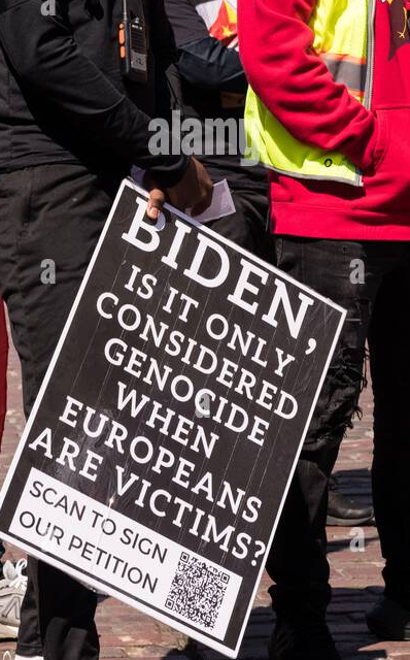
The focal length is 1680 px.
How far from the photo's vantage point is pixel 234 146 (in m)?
5.44

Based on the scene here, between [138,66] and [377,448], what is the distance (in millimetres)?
1516

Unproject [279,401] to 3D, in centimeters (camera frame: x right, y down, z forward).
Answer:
(17, 16, 381)

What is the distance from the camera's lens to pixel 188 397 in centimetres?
368

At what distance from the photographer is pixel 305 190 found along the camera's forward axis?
166 inches

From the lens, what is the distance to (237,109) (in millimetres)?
5412

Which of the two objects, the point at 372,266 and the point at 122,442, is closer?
the point at 122,442

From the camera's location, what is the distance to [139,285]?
3.57 m

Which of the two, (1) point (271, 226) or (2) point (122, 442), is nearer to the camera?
(2) point (122, 442)

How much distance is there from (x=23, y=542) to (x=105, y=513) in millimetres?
206

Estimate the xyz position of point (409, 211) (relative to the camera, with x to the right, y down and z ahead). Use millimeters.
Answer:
(515, -297, 4237)

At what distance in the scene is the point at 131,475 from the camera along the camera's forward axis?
3.61 meters

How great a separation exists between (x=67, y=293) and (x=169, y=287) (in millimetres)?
230

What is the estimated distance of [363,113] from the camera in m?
4.08

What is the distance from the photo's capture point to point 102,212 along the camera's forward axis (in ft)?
11.8

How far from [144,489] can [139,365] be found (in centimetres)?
26

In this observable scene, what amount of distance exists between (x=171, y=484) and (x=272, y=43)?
1135mm

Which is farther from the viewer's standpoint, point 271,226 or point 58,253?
point 271,226

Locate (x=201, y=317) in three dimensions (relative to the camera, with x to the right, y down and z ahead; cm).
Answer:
(-1, -3, 370)

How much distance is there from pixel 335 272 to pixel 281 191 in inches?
10.2

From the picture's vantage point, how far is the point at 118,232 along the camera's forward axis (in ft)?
11.5
